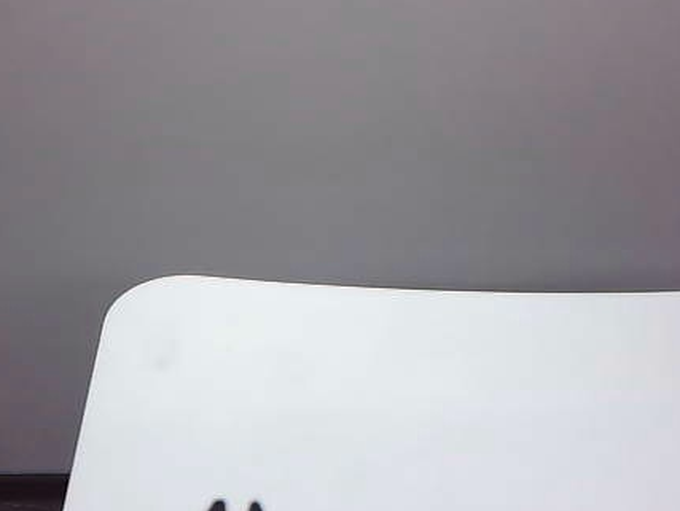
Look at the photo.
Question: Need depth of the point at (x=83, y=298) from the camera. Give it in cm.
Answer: 90.4

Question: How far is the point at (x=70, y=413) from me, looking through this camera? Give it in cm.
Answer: 102.8

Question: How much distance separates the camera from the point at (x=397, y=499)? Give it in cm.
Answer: 36.2

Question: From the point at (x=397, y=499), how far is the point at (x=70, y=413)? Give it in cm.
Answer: 79.1

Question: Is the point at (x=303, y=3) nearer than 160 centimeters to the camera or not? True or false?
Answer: true

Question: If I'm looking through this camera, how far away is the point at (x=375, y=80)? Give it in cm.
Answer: 76.8

